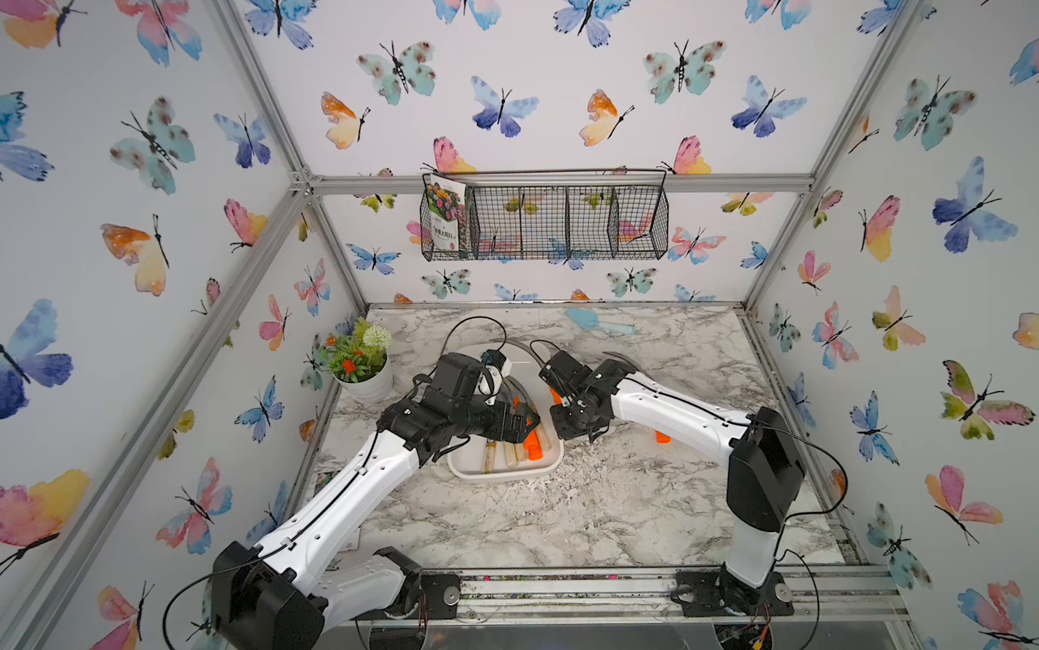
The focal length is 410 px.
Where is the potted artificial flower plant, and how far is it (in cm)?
(359, 363), 91.6 cm
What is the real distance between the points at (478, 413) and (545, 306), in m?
0.649
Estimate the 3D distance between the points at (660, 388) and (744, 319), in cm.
82.0
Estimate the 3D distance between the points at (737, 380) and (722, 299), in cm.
31.5
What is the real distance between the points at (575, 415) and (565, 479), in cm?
25.2
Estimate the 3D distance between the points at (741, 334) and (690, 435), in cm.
76.6
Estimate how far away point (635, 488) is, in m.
0.886
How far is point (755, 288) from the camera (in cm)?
120.5
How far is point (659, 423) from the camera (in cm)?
55.6
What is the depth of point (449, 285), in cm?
123.1
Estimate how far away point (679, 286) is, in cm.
124.2
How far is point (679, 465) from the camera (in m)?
0.921
